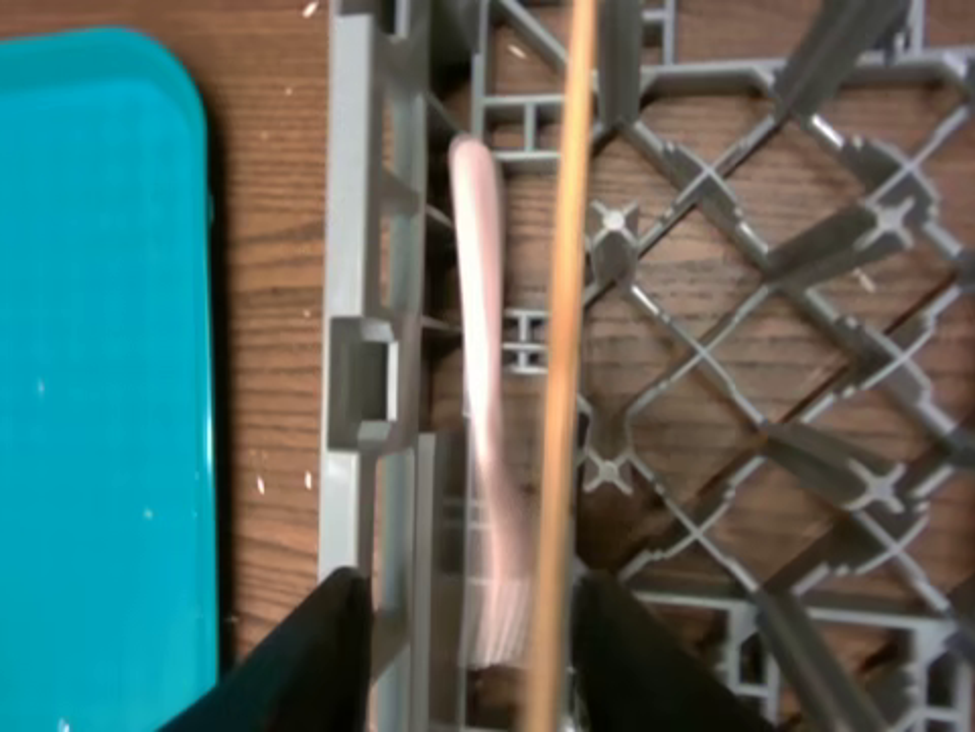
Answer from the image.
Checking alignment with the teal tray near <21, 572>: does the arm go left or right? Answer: Hmm, left.
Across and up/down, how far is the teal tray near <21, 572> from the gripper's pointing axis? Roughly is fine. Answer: The gripper should go 19 centimetres left and 13 centimetres down.
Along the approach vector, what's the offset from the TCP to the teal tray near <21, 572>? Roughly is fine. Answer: 15 centimetres in the pointing direction.
